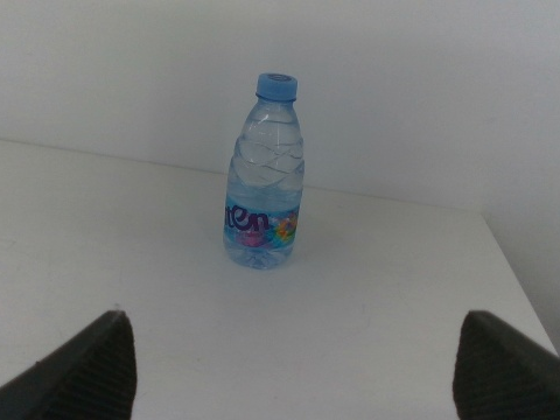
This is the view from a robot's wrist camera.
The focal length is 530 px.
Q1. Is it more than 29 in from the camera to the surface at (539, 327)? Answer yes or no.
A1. No.

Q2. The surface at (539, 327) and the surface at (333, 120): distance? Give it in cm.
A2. 30.3 cm.

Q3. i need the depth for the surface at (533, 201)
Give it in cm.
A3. 63.8 cm.

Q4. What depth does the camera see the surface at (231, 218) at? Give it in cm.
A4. 45.3 cm.

